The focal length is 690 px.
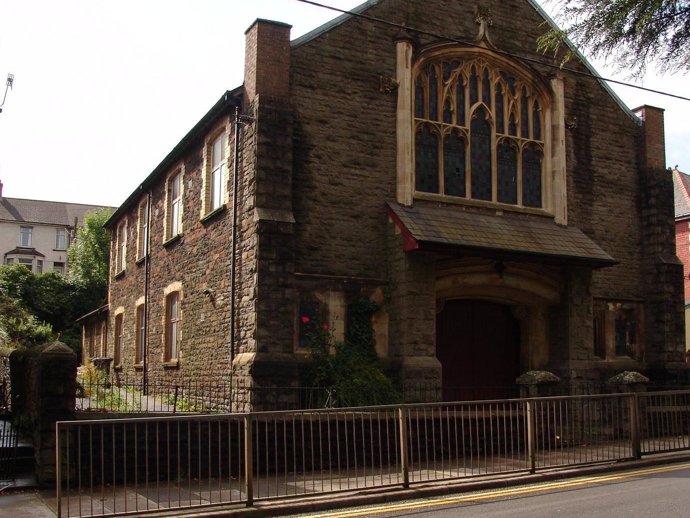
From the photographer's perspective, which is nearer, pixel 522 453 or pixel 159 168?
pixel 522 453

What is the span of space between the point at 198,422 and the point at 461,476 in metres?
4.26

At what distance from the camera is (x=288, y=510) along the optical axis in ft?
27.7

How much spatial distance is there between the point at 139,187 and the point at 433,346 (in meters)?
13.9

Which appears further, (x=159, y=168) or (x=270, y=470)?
(x=159, y=168)

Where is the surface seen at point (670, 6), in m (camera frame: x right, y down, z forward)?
(2.16, -1.67, 4.66)

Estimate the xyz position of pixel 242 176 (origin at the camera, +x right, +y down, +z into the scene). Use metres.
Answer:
(-2.17, -1.74, 14.59)

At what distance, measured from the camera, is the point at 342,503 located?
879 cm

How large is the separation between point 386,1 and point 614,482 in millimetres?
11189

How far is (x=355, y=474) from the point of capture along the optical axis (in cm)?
995

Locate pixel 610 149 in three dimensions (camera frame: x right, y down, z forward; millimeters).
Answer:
(7175, -2951, 18718)

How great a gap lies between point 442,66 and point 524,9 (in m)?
2.96

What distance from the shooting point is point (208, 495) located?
355 inches

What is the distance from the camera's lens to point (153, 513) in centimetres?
798

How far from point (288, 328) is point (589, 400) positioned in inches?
224

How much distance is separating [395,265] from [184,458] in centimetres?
617

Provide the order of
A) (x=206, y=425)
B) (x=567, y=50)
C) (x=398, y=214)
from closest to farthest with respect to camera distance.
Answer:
(x=206, y=425), (x=398, y=214), (x=567, y=50)

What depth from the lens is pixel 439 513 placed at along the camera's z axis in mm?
8169

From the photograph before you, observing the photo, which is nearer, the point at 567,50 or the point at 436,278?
the point at 436,278

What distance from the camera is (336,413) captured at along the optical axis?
1035 cm

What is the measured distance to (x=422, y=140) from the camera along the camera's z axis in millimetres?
16027

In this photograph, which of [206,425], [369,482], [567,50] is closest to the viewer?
[369,482]

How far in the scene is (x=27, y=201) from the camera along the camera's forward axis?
6684 centimetres
